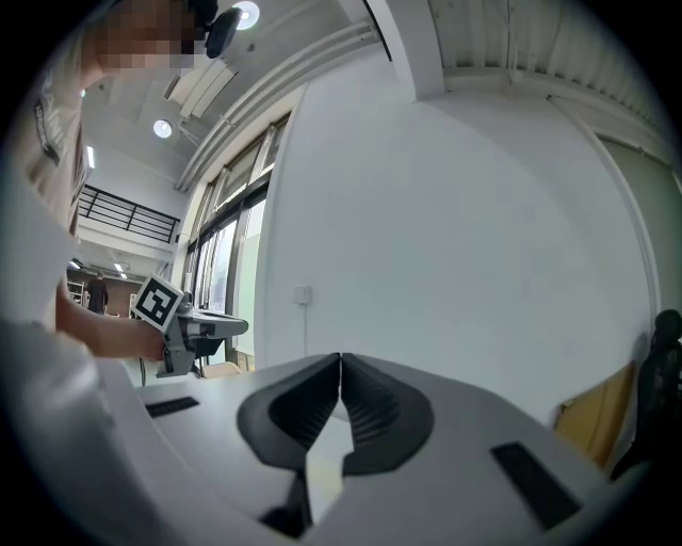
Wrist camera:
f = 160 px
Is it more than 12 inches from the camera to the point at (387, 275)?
yes
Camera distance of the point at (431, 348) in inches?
18.5 inches
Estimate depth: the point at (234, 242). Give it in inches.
65.5 inches
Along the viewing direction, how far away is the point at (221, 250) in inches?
77.9 inches
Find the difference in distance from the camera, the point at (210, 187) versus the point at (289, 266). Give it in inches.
104.3 inches
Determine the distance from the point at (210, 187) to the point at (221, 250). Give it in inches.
126.4 inches
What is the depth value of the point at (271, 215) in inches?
38.5 inches
